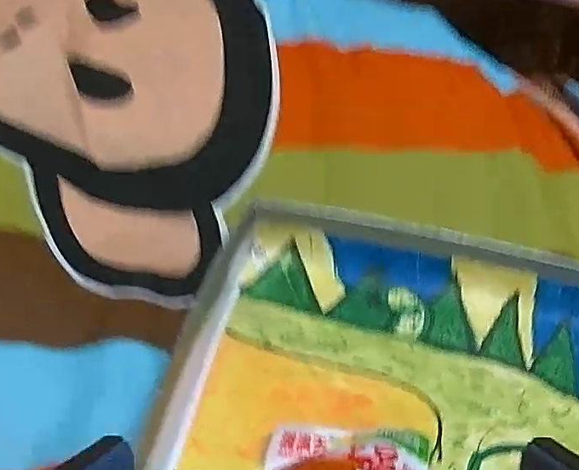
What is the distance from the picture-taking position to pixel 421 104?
1.409ft

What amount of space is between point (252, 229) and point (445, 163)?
0.457ft

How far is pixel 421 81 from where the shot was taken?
0.441m

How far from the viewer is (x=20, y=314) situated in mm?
288

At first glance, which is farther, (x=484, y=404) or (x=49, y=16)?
(x=49, y=16)

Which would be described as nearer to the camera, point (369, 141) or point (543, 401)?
point (543, 401)

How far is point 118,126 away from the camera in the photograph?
1.221 feet

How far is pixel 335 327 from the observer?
336 millimetres

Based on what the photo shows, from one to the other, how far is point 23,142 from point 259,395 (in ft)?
0.639

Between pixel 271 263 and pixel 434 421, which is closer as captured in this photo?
pixel 434 421

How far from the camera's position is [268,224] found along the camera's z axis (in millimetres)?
371

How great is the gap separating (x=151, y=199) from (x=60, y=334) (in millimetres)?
103

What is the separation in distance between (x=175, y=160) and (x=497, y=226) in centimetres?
20.6

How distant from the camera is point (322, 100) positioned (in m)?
0.417

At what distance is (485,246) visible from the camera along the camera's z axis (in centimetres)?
35.8

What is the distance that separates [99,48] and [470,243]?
0.870 feet

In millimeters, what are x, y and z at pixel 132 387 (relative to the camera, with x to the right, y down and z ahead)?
(-73, 69, 278)

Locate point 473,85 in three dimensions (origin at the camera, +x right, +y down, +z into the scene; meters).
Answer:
(0.137, -0.114, 0.453)

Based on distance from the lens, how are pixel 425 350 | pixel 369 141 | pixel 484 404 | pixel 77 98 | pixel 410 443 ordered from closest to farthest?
pixel 410 443, pixel 484 404, pixel 425 350, pixel 77 98, pixel 369 141

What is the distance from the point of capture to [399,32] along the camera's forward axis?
1.540ft

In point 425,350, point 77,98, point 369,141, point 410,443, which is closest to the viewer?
point 410,443

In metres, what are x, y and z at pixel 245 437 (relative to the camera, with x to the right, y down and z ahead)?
(-0.020, 0.090, 0.272)

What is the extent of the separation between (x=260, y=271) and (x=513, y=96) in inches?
10.73
